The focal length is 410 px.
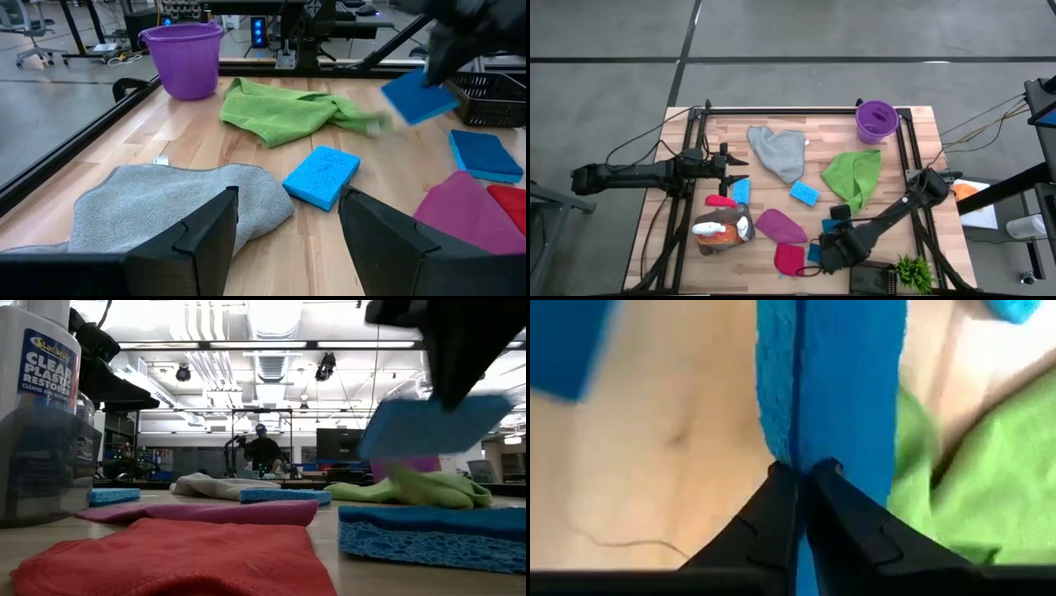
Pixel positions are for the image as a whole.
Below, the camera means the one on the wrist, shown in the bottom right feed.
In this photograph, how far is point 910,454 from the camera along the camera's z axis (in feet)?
0.751

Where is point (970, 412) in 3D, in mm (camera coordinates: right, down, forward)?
(112, -23, 263)

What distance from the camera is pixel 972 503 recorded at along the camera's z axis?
0.261 metres

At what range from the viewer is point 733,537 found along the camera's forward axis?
0.067 meters

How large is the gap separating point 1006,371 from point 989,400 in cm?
2.0

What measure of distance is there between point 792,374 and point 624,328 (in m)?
0.102

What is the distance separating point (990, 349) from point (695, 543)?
207 mm

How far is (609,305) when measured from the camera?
0.148m

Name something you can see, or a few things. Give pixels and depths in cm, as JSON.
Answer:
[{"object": "small blue sponge", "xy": [833, 357], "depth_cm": 10.7}]

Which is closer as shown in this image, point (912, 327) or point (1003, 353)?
point (912, 327)

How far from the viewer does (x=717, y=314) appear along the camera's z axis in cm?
17.8

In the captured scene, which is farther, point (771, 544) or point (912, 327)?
point (912, 327)

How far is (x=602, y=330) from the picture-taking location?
0.497 feet

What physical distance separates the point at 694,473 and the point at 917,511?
0.126 meters

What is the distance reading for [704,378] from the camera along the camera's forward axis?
7.40 inches

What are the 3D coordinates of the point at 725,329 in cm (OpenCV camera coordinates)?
(-3.1, -5.4, 18.2)

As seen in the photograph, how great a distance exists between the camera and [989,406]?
0.267m

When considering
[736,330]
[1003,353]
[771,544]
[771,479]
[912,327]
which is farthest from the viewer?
[1003,353]
